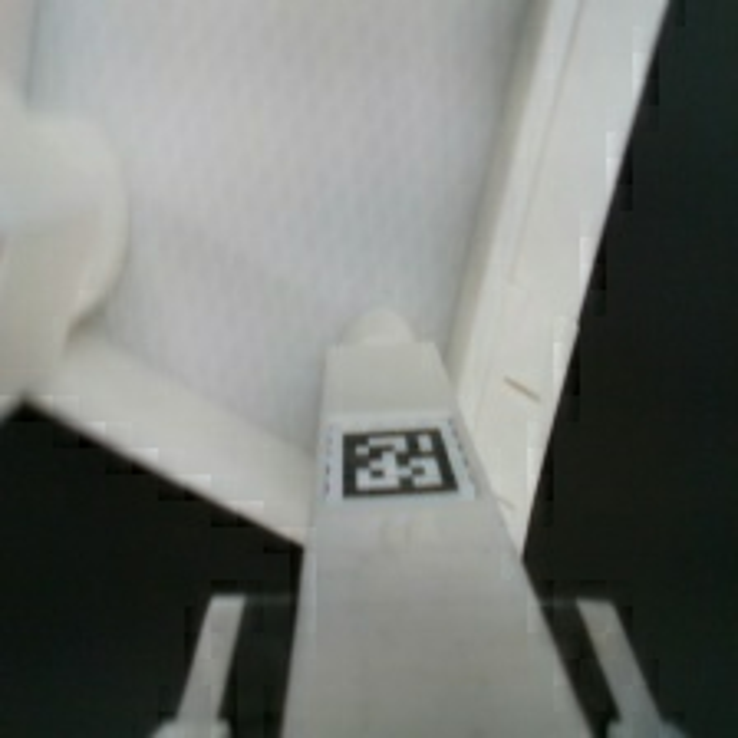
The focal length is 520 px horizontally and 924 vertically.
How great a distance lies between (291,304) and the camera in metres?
0.17

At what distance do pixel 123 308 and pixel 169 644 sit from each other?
71mm

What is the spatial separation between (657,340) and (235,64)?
14.9cm

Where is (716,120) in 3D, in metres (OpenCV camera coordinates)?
(0.111, -0.044, 0.169)

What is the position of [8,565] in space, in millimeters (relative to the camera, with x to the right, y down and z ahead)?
(-131, 41, 186)

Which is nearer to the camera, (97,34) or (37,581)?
(97,34)

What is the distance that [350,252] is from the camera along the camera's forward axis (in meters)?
0.17

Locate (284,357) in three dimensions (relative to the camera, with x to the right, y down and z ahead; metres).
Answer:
(-0.030, -0.001, 0.177)

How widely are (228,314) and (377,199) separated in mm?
54

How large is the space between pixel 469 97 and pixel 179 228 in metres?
0.10

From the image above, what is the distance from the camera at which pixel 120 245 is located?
0.17m

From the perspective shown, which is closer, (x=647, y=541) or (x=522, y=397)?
(x=522, y=397)

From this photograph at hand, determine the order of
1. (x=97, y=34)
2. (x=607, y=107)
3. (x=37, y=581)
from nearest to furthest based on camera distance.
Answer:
(x=607, y=107)
(x=97, y=34)
(x=37, y=581)

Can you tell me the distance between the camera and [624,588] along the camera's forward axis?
7.52 inches

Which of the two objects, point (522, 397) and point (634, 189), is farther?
point (634, 189)

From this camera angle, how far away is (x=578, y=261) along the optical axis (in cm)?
14.7

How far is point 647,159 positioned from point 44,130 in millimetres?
183

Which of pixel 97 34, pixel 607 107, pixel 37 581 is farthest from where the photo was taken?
pixel 37 581

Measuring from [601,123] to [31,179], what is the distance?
0.15 metres

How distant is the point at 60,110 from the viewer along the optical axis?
0.539 ft

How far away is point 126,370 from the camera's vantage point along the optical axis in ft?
0.56

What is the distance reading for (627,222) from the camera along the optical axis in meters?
0.17

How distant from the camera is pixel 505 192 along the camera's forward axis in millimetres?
145
